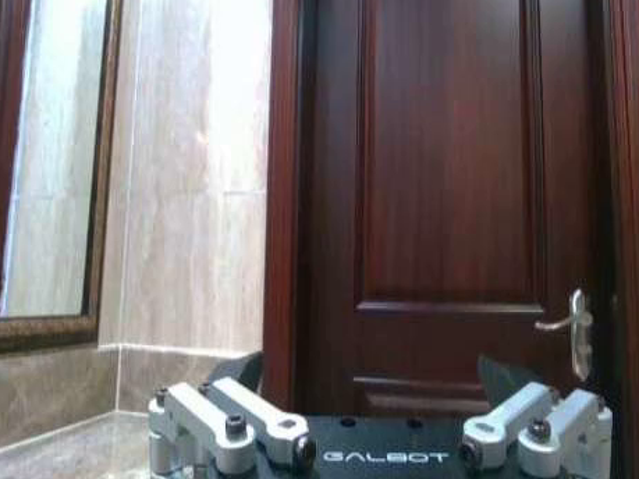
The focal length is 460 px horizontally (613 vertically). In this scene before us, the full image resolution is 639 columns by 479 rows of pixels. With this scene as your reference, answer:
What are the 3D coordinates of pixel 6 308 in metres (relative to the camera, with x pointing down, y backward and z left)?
(0.135, -1.255, 0.827)

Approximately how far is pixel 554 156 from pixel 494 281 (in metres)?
0.265

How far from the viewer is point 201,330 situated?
3.658ft

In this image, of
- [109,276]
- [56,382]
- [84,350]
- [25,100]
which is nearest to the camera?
[56,382]

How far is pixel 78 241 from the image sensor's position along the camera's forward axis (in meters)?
1.226

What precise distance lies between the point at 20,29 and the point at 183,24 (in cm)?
50.1

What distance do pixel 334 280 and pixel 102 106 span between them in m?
0.635

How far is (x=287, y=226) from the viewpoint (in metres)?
1.061

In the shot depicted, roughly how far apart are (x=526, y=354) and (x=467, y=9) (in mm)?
656

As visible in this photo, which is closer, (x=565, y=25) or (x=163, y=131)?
(x=565, y=25)

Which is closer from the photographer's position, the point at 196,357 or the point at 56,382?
the point at 56,382

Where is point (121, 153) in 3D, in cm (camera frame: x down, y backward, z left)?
(-17.0, -121.0, 51.4)

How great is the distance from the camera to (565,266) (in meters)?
1.002

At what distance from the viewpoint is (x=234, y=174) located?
1136mm

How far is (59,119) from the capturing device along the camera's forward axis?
1.285 metres

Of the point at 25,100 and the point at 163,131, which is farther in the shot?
the point at 25,100

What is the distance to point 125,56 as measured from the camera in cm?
123.4

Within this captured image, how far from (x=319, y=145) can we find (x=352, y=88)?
0.469 feet

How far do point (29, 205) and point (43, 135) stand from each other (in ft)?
0.488

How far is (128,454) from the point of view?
2.828 feet

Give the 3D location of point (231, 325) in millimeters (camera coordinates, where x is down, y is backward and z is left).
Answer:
(151, -1097, 205)

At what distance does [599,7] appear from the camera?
975 millimetres

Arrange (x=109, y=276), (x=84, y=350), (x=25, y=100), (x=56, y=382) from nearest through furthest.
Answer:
1. (x=56, y=382)
2. (x=84, y=350)
3. (x=109, y=276)
4. (x=25, y=100)
